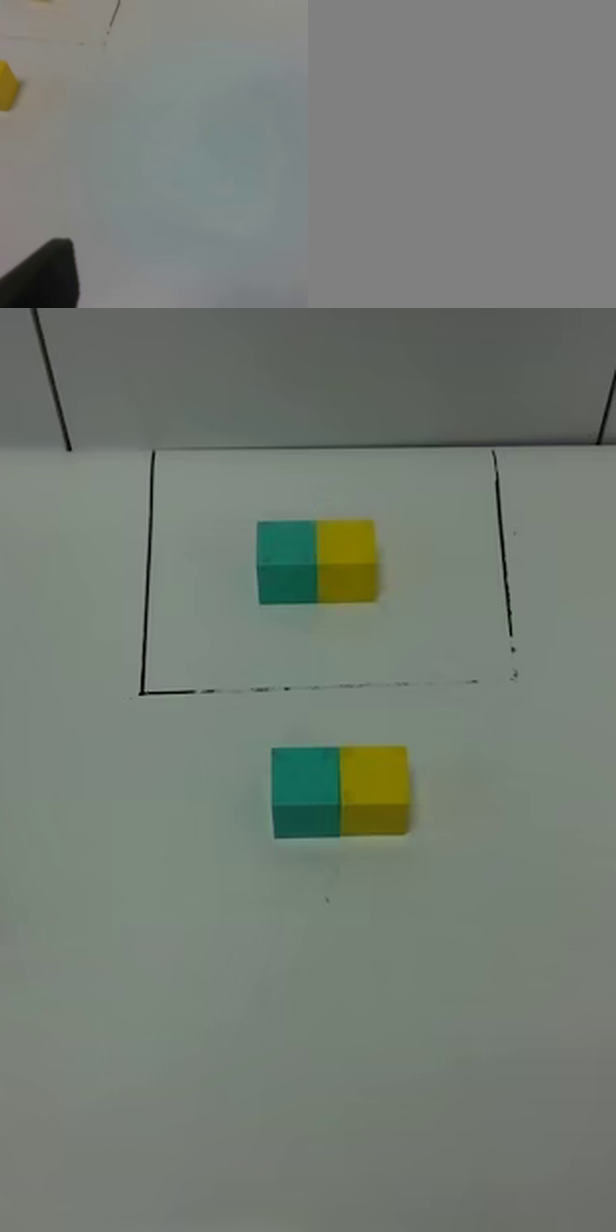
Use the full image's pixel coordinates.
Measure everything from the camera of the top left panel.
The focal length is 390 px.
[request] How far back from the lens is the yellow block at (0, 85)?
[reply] approx. 405 mm
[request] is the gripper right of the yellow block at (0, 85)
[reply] yep
